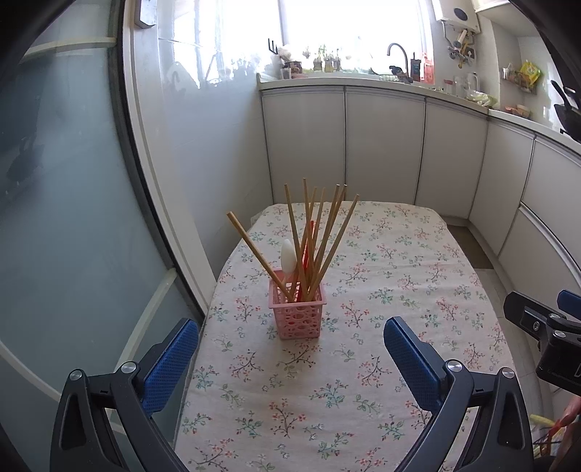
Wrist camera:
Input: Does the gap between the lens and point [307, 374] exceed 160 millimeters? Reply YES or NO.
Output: YES.
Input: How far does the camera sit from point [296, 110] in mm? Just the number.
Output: 914
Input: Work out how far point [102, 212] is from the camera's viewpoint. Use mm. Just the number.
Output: 188
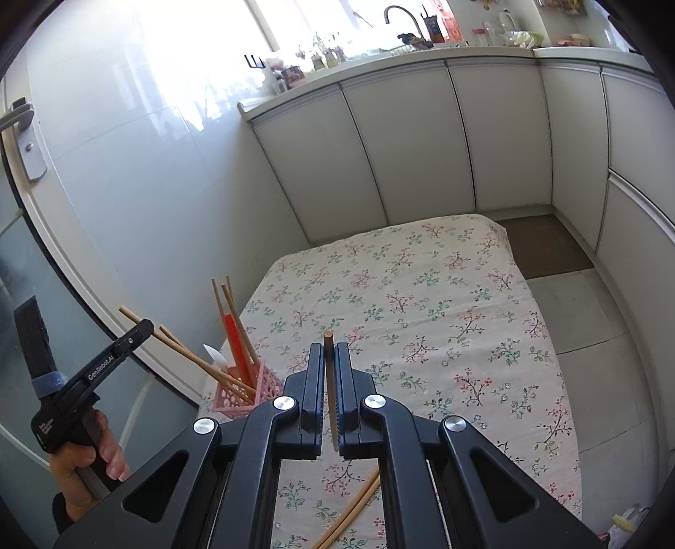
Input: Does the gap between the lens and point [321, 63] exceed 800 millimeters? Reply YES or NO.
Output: YES.
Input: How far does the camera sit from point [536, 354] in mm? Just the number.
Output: 273
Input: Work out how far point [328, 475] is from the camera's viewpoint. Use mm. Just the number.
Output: 276
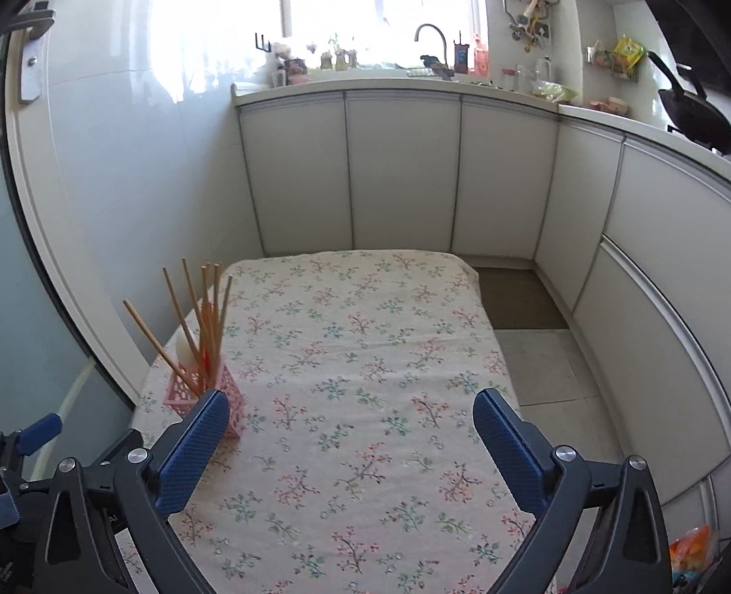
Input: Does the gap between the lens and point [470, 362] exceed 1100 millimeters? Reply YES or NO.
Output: NO.
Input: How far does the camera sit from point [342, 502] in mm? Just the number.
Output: 290
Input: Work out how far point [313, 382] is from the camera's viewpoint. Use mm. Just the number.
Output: 436
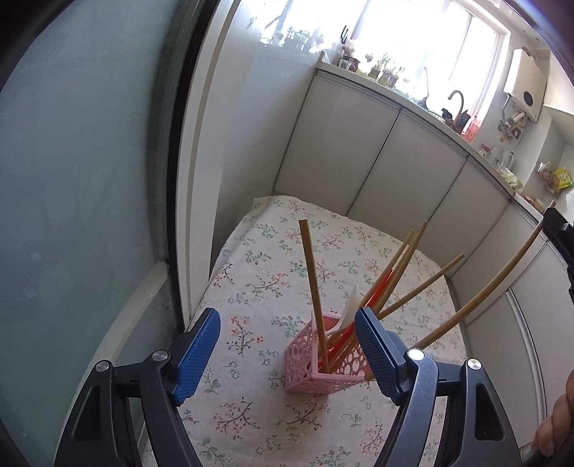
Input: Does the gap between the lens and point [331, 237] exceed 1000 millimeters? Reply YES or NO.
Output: NO.
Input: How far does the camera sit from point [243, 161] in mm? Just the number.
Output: 561
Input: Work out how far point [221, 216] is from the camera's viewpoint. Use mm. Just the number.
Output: 599
